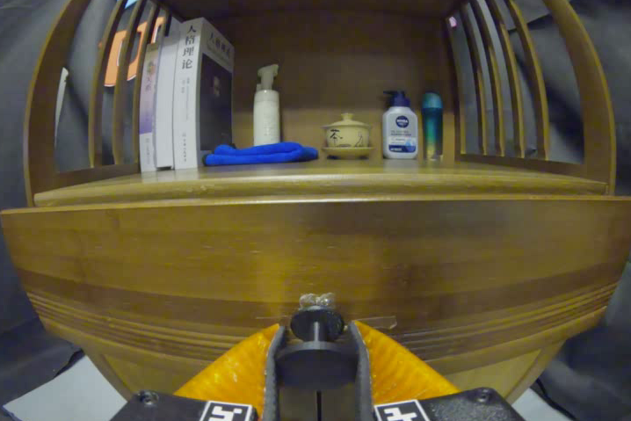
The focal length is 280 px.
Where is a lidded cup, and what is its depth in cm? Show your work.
Position in the image: (347, 134)
Endpoints: (324, 136), (370, 136)
Apparent size = 370 - 324 = 46 px
Physical size ≈ 7.2 cm
Depth = focal length · physical size / apparent size = 280 · 7.2 / 46 = 43.8 cm
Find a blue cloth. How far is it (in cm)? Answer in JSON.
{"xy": [260, 154], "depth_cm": 36.1}
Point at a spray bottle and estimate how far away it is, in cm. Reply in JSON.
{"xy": [266, 108], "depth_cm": 43.1}
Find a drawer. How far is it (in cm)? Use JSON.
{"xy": [313, 265], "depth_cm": 13.4}
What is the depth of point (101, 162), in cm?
26.4
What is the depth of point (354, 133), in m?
0.41
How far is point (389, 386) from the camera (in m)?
0.08
